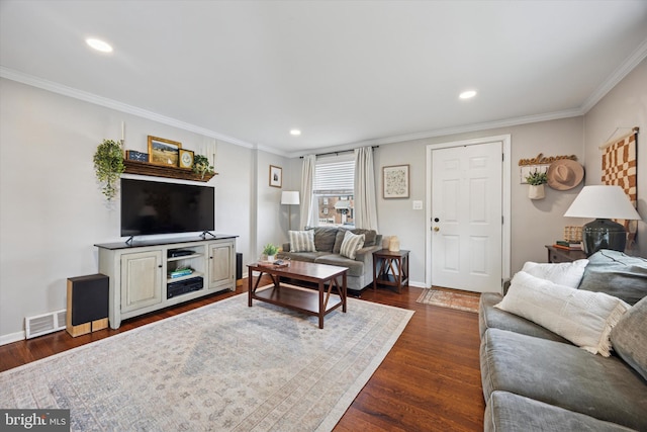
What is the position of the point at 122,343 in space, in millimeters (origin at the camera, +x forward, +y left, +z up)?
(2295, 1799, -1142)

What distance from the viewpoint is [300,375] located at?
186 cm

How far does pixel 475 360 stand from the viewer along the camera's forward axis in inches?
81.7

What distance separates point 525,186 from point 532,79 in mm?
1518

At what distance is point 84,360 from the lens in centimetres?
203

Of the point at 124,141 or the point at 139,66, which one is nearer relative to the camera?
the point at 139,66

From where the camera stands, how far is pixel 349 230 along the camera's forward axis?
4473 mm

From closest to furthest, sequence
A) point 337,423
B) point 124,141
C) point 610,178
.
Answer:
point 337,423 < point 610,178 < point 124,141

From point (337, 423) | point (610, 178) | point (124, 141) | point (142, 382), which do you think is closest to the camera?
point (337, 423)

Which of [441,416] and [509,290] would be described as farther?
[509,290]

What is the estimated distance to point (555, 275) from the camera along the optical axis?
70.2 inches

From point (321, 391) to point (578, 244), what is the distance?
3003 mm

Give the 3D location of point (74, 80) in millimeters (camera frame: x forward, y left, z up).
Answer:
(2451, 2386, 1297)

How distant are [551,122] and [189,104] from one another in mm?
4475

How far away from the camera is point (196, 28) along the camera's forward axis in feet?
5.77

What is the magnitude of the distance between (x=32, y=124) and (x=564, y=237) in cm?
577

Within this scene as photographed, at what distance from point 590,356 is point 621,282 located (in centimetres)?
53

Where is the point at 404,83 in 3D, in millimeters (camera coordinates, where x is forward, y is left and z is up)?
(2471, -785, 1278)

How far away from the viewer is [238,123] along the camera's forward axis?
3.66 meters

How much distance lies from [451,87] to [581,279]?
1.95m

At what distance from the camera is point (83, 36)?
1.84 m

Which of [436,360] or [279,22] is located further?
[436,360]

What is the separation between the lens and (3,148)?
229 cm
